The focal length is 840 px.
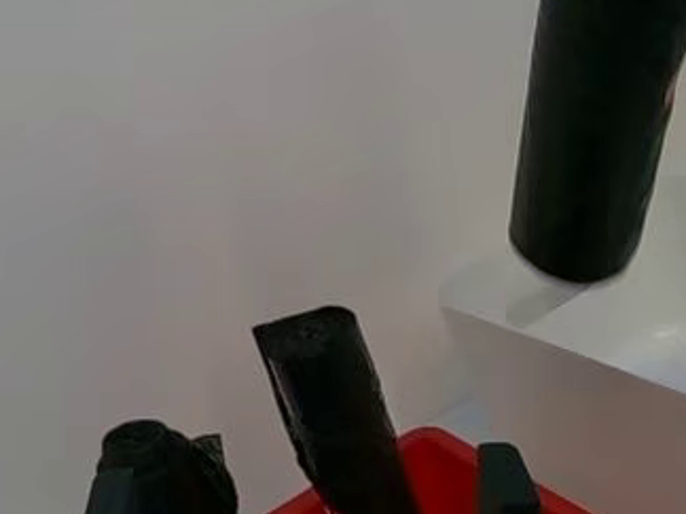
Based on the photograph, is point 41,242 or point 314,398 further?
point 41,242

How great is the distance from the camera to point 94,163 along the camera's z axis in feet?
1.429

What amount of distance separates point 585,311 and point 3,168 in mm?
377

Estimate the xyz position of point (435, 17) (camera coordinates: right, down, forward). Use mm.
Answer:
(59, -154, 534)

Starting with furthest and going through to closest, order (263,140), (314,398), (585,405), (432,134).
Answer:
(432,134) > (263,140) > (585,405) > (314,398)

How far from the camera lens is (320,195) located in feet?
1.680

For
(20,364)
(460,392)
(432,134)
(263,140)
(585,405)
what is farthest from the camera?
(460,392)

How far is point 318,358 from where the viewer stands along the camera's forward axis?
1.182ft

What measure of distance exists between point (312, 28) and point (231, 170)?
0.321 feet

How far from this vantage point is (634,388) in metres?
0.373

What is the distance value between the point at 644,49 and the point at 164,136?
31.0 cm

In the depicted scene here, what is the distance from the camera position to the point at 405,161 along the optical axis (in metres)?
0.541

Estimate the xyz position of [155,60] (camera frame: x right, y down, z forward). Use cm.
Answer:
(-10.2, -10.7, 44.3)

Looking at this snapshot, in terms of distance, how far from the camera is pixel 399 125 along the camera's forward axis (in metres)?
0.534

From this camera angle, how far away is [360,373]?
0.373m

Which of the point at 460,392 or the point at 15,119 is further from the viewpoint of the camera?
the point at 460,392

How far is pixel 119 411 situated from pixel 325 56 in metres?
0.240

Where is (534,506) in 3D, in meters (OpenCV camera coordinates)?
(0.037, 0.049, 0.171)

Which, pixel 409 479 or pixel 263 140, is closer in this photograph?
pixel 409 479

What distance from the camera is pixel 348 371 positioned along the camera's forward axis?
0.367m

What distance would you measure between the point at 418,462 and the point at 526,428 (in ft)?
0.203

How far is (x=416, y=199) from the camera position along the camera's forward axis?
21.68 inches

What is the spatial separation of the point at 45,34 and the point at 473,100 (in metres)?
0.282
